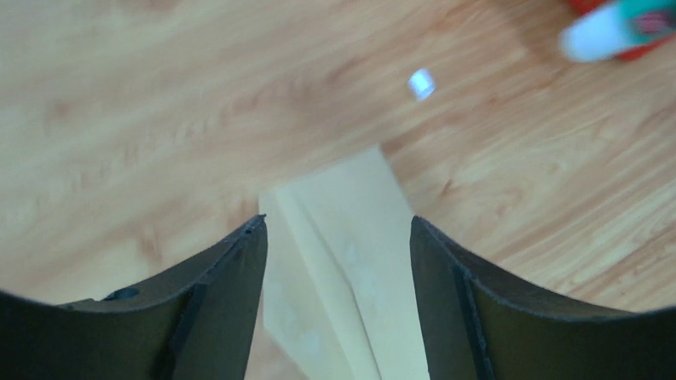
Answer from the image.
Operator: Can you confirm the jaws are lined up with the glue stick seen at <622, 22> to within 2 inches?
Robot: No
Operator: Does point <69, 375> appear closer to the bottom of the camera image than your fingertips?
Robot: Yes
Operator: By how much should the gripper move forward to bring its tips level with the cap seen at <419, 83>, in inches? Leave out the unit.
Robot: 9.0
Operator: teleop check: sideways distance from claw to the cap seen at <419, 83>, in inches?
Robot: 3.1 to the right
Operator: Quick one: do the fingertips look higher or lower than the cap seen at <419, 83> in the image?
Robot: Lower
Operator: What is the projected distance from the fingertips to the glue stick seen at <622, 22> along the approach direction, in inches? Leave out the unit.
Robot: 1.6
